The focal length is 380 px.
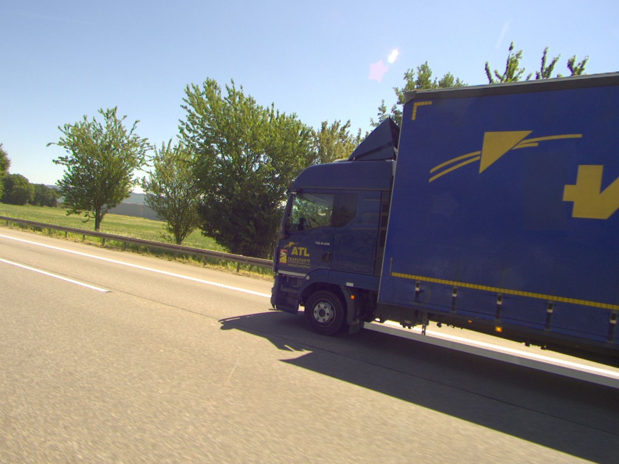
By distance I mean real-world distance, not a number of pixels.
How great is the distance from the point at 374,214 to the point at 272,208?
660 inches

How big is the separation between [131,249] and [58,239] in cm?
481

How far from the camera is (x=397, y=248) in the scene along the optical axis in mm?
6127

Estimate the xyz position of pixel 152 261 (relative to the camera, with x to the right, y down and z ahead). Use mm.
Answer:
(-6921, 1231, 16481)

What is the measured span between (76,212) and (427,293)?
33036mm

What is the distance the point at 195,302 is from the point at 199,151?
17.1 metres

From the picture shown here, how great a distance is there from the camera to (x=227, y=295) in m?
9.54

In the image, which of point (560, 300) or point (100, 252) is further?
point (100, 252)

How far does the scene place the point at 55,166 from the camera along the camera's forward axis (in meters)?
30.9

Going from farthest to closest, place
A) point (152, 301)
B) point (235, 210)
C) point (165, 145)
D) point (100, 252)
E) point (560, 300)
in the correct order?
point (165, 145) → point (235, 210) → point (100, 252) → point (152, 301) → point (560, 300)

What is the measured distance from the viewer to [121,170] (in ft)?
97.7

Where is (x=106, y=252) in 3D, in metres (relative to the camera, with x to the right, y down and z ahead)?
(-9.54, 0.94, 17.46)

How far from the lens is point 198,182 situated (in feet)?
76.3

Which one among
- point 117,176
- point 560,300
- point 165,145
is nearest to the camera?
point 560,300

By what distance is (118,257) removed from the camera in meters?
15.8

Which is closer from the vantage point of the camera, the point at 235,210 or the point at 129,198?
the point at 235,210

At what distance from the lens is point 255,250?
22.3m

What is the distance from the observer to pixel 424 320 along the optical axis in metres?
5.89

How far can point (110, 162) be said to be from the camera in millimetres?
29238

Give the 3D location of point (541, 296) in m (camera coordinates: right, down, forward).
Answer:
(2.94, 0.79, 4.99)

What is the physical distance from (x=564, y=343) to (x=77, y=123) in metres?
36.8

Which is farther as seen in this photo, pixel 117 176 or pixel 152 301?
pixel 117 176

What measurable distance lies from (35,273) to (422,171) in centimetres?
900
